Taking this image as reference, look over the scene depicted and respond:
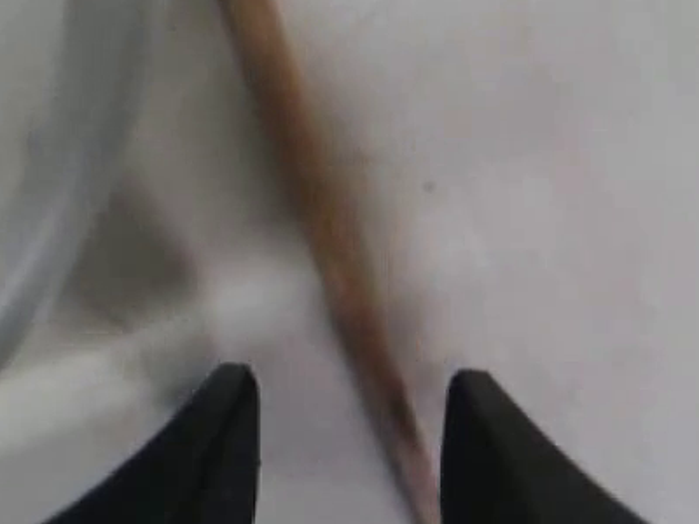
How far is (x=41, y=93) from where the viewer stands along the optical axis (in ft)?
0.349

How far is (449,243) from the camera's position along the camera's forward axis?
120 millimetres

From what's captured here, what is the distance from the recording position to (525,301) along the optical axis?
0.408 ft

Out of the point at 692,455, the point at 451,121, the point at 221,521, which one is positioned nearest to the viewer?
the point at 221,521

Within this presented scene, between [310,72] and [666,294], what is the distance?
0.061m

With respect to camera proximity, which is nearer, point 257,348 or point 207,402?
point 207,402

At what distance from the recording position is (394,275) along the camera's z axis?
121 mm

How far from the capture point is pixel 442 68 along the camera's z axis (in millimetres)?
111

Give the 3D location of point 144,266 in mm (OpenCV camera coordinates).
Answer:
(-28, 1, 117)

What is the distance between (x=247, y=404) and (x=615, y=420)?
60 mm

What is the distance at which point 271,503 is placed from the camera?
13.3 centimetres

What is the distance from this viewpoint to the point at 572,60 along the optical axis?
112mm

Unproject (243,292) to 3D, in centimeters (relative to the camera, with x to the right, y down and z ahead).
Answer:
(-1.5, 0.4, 12.0)

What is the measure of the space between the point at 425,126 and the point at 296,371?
0.040m

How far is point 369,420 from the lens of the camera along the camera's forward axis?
129 millimetres

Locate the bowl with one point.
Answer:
(2, 179)

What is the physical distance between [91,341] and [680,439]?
3.51 inches
